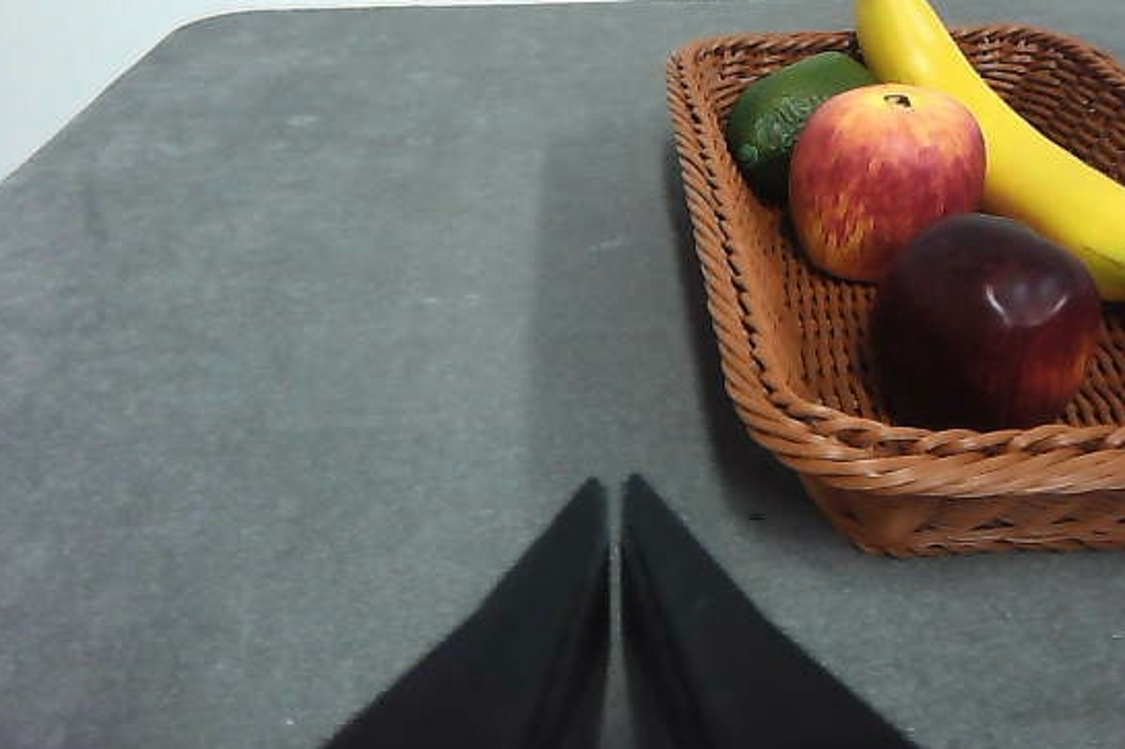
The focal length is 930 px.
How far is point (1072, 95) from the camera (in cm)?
41.8
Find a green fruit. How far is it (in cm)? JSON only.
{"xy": [787, 116], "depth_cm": 38.3}
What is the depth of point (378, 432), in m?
0.308
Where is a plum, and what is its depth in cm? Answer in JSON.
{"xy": [983, 320], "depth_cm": 25.7}
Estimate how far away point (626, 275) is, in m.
0.386
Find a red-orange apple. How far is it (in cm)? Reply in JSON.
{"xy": [884, 178], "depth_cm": 32.0}
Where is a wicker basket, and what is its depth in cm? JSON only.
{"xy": [808, 426], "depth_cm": 21.7}
